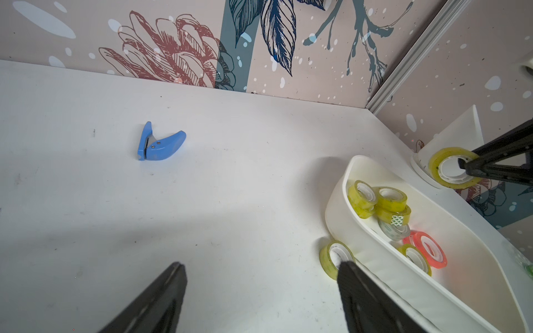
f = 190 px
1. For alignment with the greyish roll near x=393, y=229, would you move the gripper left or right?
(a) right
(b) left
a
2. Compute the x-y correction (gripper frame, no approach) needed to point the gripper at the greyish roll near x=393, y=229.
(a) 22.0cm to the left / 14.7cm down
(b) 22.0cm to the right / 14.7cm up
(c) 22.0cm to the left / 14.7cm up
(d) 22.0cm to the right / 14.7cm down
d
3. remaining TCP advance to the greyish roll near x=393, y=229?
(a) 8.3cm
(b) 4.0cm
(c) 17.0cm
c
